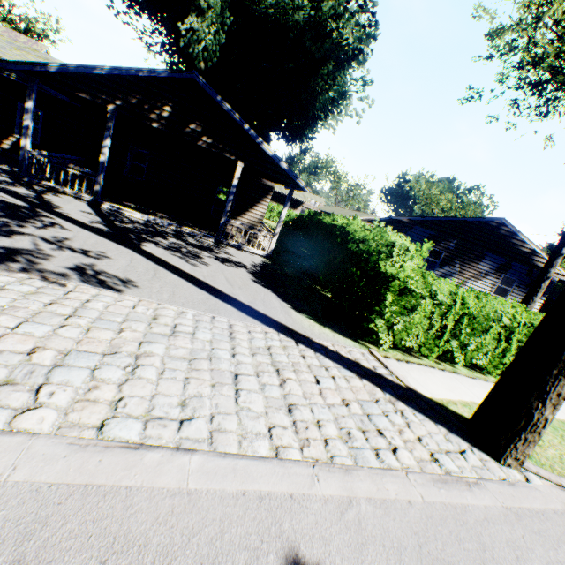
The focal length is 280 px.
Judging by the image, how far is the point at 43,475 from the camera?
86.6 inches

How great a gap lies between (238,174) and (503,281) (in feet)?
78.0

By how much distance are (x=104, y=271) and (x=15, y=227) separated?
261 centimetres

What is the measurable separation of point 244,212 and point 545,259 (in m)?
19.7

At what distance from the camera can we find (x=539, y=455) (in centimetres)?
507

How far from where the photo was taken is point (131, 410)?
2.99 metres

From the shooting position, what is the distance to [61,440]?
2471mm

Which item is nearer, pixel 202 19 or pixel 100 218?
pixel 100 218

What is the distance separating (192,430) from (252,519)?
3.39 feet

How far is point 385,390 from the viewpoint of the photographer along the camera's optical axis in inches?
211

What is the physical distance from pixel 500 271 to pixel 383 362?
58.8 ft

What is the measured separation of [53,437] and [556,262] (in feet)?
70.7

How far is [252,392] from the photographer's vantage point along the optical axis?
395 cm

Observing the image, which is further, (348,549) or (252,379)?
(252,379)

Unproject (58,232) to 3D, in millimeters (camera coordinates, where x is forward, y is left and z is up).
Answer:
(7125, 5644, 1258)

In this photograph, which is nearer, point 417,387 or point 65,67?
point 417,387

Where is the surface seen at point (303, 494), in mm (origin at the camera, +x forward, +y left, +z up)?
(2824, -207, -2123)

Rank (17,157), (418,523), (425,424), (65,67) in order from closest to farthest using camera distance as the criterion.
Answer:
(418,523), (425,424), (65,67), (17,157)

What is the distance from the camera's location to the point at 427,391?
19.4 ft

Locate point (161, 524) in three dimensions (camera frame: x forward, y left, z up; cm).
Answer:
(218, 93, -187)

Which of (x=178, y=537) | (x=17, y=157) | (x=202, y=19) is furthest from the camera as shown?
(x=202, y=19)

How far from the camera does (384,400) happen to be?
5043 millimetres

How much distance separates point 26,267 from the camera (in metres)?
5.02
